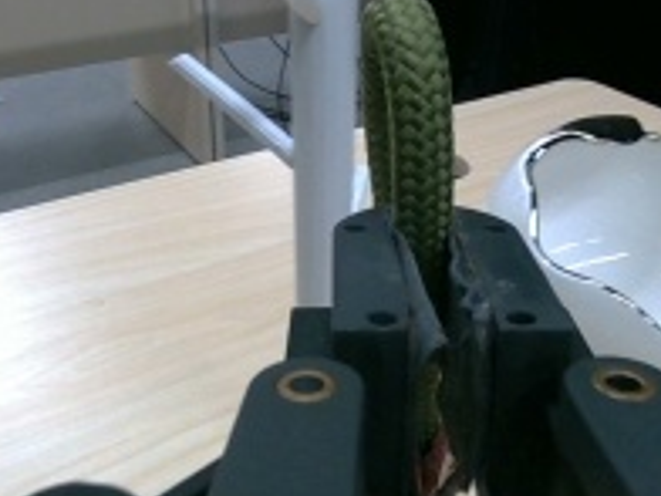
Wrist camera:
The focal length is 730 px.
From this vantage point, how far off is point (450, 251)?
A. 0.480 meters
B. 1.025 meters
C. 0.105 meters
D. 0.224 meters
C

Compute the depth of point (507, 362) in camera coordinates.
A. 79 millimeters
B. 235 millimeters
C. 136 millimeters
A

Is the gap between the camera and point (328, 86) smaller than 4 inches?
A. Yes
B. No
B

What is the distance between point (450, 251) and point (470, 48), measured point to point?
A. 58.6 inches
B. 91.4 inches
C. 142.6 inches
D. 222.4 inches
A

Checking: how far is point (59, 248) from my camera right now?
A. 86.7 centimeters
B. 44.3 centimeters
B

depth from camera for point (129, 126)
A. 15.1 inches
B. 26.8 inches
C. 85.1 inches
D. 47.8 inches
C

